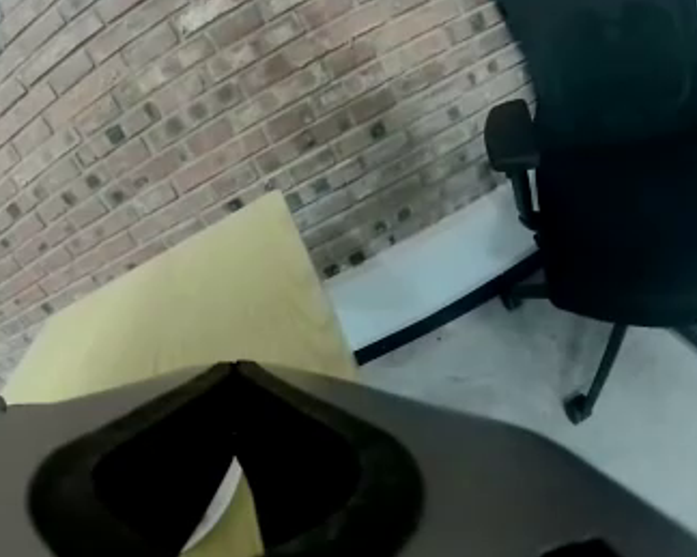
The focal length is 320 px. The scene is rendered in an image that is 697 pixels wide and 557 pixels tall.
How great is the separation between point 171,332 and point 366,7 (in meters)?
0.727

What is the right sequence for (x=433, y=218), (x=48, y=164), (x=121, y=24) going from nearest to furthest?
(x=121, y=24) < (x=48, y=164) < (x=433, y=218)

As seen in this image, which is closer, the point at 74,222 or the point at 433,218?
the point at 74,222

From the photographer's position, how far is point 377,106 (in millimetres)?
697

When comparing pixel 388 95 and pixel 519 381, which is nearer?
pixel 388 95

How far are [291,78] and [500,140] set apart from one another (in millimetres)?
428

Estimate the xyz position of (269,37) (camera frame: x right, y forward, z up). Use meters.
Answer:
(-0.133, 0.533, 0.490)

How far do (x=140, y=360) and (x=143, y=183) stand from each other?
484 millimetres

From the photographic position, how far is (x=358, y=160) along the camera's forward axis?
76.0 centimetres

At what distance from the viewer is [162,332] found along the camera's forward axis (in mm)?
364

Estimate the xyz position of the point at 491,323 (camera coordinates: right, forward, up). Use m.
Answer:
(0.458, 1.089, -0.152)

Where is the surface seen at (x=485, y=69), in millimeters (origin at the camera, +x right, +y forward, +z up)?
(377, 727, 492)

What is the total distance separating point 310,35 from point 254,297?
0.565 metres

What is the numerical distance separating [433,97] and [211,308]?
70.1 cm

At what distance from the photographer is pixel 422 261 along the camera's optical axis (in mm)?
975

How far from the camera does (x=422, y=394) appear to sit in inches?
40.44

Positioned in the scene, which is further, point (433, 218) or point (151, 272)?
point (433, 218)

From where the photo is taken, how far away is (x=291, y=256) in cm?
38.1

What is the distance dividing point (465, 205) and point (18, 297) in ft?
4.551

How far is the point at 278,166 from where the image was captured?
0.704 metres

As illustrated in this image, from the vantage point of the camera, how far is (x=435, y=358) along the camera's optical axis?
1.082m

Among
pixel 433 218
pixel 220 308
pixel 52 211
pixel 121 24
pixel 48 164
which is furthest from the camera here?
pixel 433 218

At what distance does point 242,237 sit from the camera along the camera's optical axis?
1.536ft
